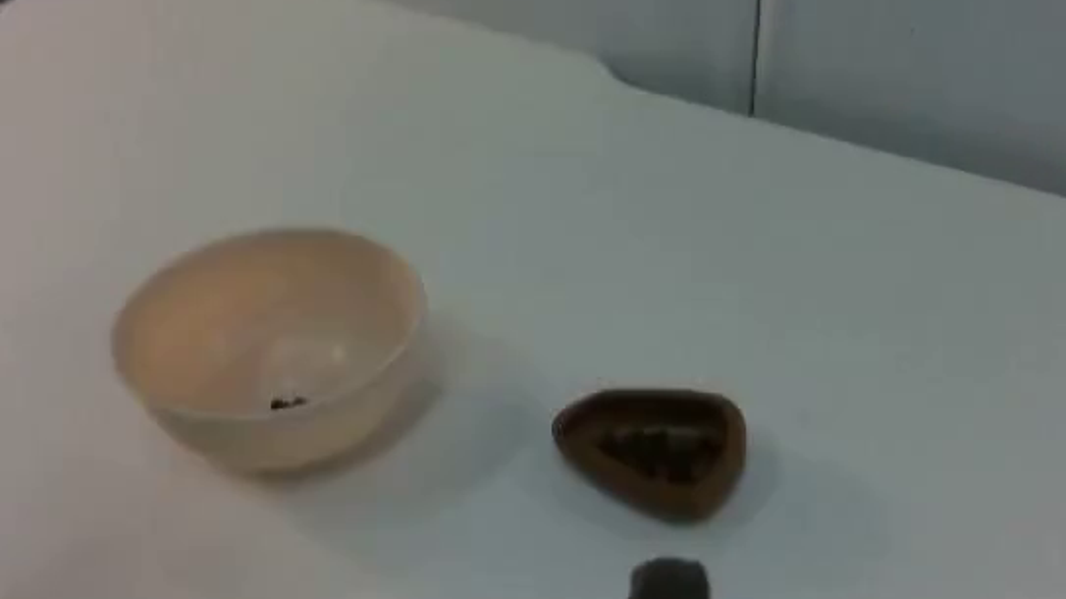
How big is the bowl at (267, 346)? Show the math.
Real span ≈ 14.0 cm
Edges: (112, 351), (415, 351)
Apparent span = 415 − 112 = 303 px
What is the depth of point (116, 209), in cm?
77.1
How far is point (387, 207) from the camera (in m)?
0.772
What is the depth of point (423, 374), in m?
0.646
